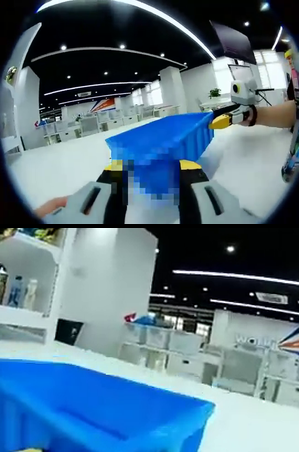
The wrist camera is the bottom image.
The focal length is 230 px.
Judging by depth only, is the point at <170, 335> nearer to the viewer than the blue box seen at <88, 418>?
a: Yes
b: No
b

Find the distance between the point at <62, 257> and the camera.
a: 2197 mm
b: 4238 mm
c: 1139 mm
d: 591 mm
c

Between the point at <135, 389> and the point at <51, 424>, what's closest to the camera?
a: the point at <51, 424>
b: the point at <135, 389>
a

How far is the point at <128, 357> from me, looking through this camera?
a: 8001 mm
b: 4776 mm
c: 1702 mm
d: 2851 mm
d

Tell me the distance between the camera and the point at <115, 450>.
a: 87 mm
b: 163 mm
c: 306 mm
a

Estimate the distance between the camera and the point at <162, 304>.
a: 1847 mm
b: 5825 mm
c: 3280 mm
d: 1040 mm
b

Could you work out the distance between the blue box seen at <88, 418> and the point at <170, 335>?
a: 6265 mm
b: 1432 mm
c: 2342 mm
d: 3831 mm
c

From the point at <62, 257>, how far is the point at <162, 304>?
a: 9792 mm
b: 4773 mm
b

